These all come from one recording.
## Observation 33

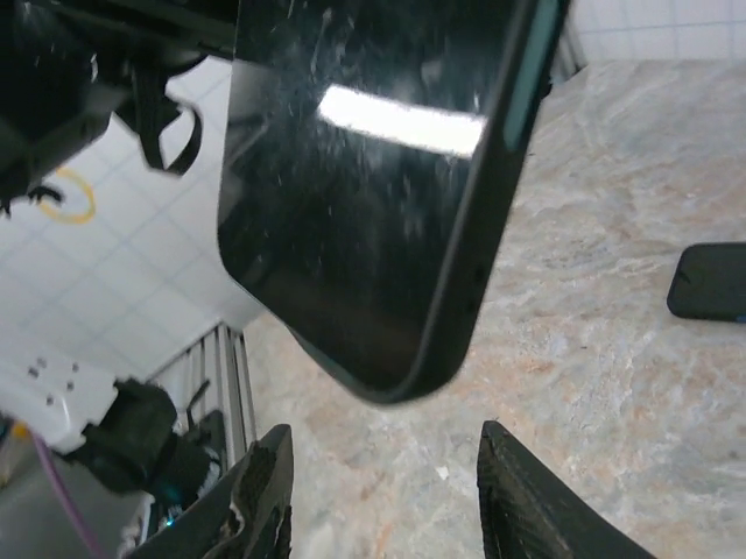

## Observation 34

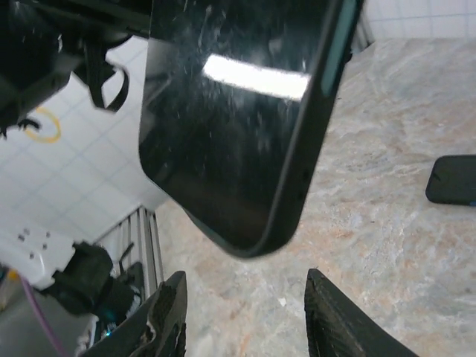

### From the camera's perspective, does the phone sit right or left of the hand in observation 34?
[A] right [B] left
[A] right

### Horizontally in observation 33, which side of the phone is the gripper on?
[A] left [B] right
[A] left

